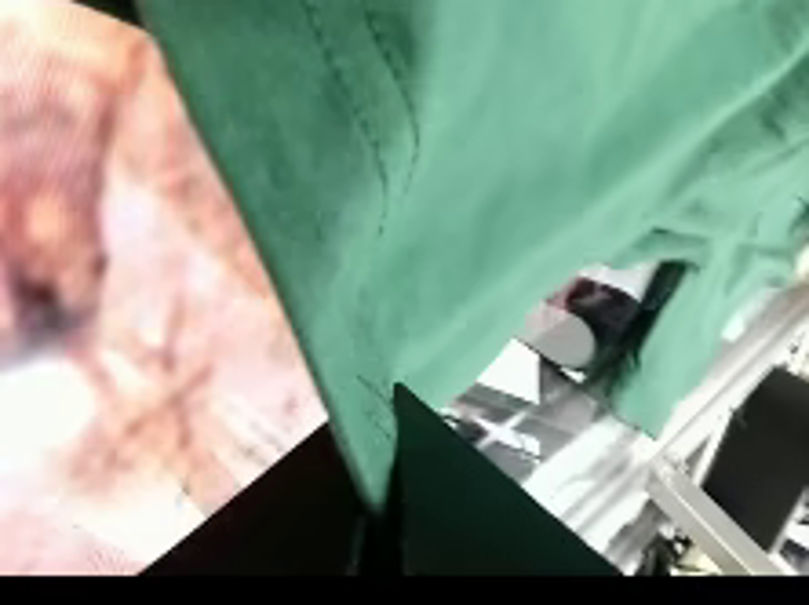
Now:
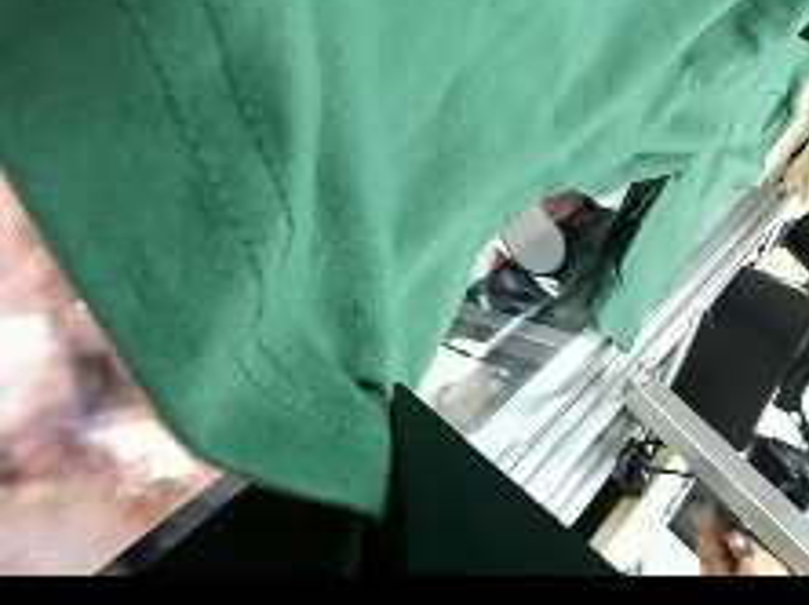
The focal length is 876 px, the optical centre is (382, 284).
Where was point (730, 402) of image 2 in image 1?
[760, 501]
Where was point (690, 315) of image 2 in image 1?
[720, 411]
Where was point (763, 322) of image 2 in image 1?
[794, 423]
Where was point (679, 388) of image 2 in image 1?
[710, 487]
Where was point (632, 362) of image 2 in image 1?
[657, 455]
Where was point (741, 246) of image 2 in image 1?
[773, 345]
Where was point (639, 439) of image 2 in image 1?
[667, 536]
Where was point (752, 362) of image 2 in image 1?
[783, 463]
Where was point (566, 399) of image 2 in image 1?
[590, 485]
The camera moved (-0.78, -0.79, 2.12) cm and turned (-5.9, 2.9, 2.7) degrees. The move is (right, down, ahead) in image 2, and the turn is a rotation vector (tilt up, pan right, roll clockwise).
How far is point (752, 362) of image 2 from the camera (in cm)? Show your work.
Match in image 1: (783, 463)
Lens distortion: small
Without the rotation = (783, 463) rotated by (5.9, -2.9, -2.7) degrees = (731, 351)
Shift in x = 731 − 752 = -21 px
Pixels from centre = 731 − 382 = 349 px
Depth = (focal length × move right − pixels from centre × move ahead) / shift = (876 × (-0.78) − 349 × 2.12) / (-21) = (-683.28 − 739.88) / (-21) = -1423.16 / (-21) = 67.8 cm
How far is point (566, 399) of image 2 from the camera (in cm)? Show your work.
Match in image 1: (590, 485)
Lens distortion: small
Without the rotation = (590, 485) rotated by (5.9, -2.9, -2.7) degrees = (547, 382)
Shift in x = 547 − 566 = -19 px
Pixels from centre = 547 − 382 = 165 px
Depth = (focal length × move right − pixels from centre × move ahead) / shift = (876 × (-0.78) − 165 × 2.12) / (-19) = (-683.28 − 349.8) / (-19) = -1033.08 / (-19) = 54.4 cm
